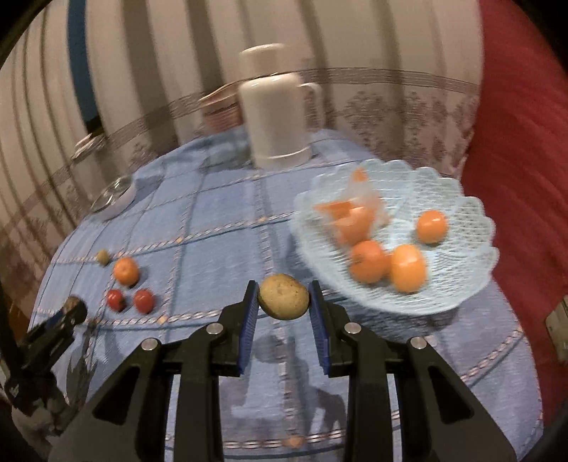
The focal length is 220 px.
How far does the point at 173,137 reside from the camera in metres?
0.56

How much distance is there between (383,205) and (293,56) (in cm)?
52.4

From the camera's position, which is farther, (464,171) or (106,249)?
(464,171)

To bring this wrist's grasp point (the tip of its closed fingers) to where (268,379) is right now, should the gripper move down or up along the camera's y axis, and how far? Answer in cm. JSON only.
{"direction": "down", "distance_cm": 8.2}

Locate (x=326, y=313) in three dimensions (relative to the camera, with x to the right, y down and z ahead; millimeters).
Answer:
(19, 35, 88)

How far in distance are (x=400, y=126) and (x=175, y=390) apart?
84.2cm

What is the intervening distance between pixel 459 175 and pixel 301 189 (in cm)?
89.8

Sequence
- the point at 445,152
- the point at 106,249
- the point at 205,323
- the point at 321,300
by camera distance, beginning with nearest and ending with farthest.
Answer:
the point at 321,300
the point at 205,323
the point at 106,249
the point at 445,152

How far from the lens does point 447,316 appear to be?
5.91 inches

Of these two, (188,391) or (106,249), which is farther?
(106,249)

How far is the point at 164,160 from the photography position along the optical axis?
50.7 cm

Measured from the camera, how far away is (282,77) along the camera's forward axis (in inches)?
12.22

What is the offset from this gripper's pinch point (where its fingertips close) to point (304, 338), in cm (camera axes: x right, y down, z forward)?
(1.8, 5.4, 4.2)

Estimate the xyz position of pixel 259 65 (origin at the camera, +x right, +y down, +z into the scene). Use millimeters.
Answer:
(-39, -290, 296)

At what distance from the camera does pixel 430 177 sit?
0.760ft

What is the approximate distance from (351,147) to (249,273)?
1.221ft

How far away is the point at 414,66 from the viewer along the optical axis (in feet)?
1.43

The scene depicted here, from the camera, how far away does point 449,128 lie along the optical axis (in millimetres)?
579

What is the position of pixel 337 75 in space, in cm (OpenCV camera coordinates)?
(15.6, -44.0, 48.1)

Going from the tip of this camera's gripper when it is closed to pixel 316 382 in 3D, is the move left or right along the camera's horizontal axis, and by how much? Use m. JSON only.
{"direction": "right", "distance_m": 0.026}

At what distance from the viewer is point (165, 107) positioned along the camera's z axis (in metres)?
0.49

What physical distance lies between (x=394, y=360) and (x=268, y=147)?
15.61 inches

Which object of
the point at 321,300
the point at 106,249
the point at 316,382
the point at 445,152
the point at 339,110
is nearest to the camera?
the point at 321,300

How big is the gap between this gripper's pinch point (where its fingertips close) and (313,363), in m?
0.08

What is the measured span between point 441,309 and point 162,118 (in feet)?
2.37

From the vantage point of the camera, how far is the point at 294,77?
0.32 metres

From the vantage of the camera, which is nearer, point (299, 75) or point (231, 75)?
point (231, 75)
